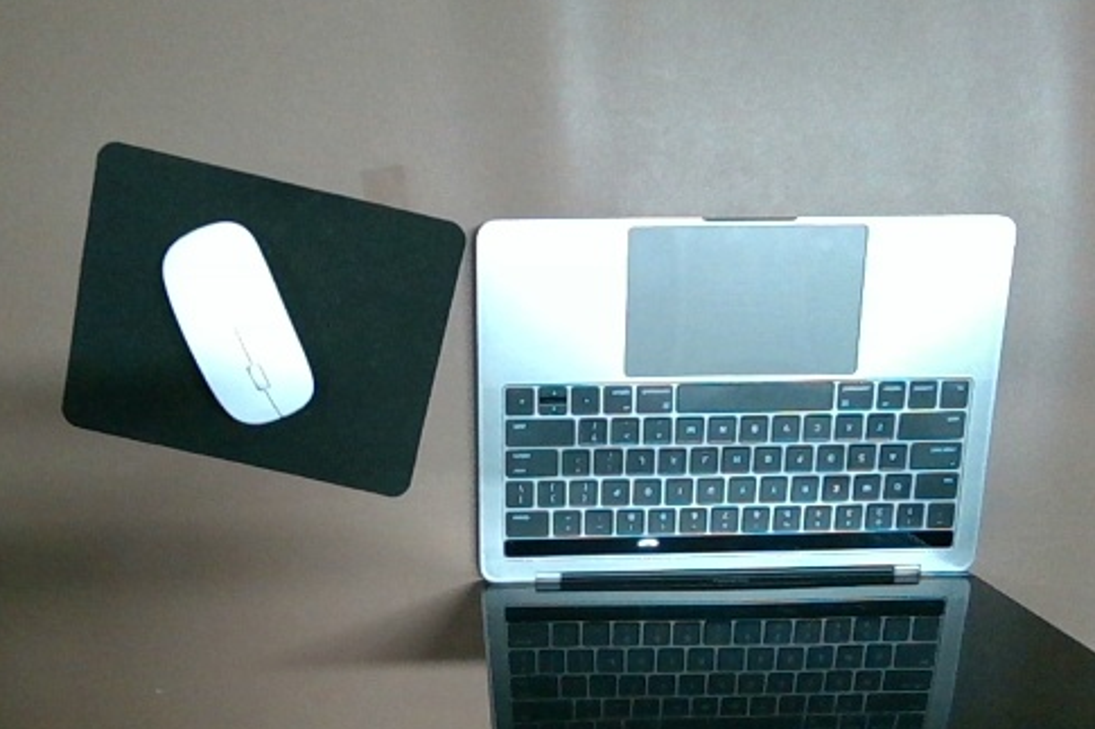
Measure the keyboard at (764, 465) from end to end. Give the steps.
Actual size: about 27.2 cm
Endpoints: (503, 470), (961, 462)
Apparent size = sqrt((961 - 503)^2 + (470 - 462)^2) = 458 px
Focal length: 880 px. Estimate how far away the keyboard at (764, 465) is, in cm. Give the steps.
Distance = focal length * actual size / apparent size = 880 * 27.2 / 458 = 52.3 cm
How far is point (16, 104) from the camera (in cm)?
46.5
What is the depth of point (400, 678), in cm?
54.4
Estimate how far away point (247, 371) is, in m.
0.482
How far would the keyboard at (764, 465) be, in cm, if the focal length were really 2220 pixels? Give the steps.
Distance = focal length * actual size / apparent size = 2220 * 27.2 / 458 = 131.8 cm
